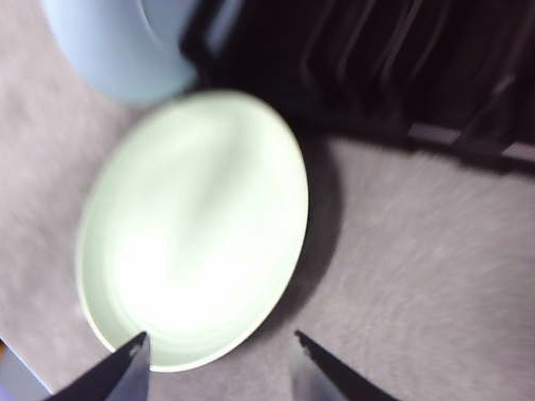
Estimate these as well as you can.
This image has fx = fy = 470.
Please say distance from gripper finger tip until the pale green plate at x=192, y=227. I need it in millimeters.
227 mm in a straight line.
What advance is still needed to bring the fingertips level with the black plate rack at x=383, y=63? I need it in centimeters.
Approx. 12.8 cm.
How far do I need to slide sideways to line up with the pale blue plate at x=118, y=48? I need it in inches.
Looks like 2.4 in to the left.
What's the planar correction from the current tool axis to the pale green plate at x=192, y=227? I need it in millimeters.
Aligning the claw with the pale green plate at x=192, y=227 in gripper coordinates takes 21 mm to the left and 39 mm down.
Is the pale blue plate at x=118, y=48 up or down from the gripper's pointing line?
To aim directly at the pale blue plate at x=118, y=48, the end effector must shift, in its own frame, up.
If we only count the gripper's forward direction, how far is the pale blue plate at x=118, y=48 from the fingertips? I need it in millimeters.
That'd be 198 mm.
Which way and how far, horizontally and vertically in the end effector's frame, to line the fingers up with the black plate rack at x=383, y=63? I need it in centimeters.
Move 7.7 cm to the right and 7.4 cm up.
